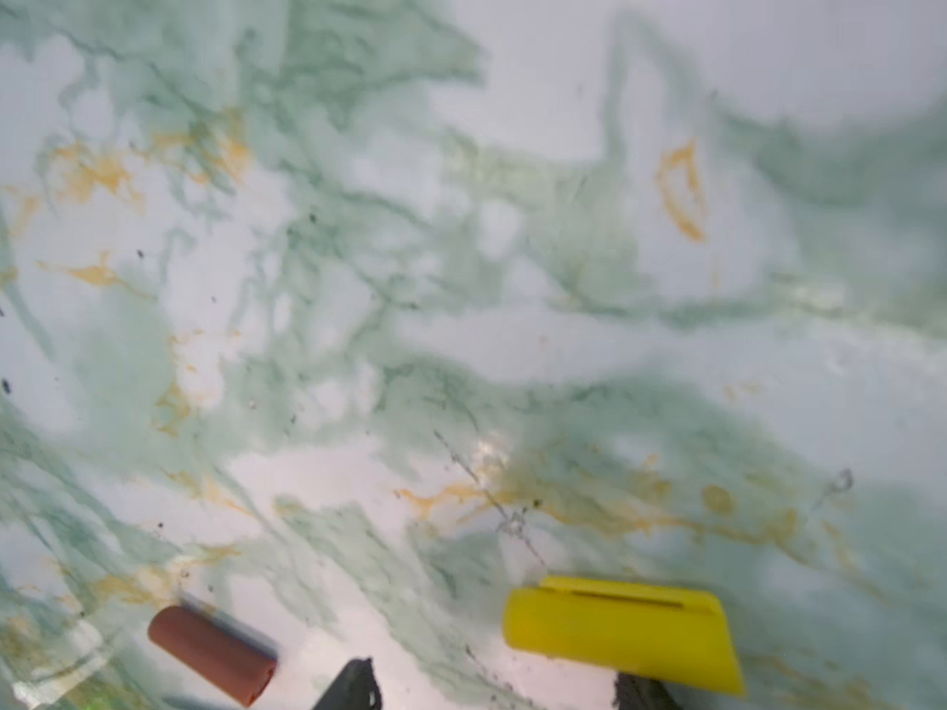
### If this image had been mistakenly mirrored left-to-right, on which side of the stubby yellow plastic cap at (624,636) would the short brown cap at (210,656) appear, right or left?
Right

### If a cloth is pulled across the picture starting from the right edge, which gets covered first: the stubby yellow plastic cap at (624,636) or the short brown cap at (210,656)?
The stubby yellow plastic cap

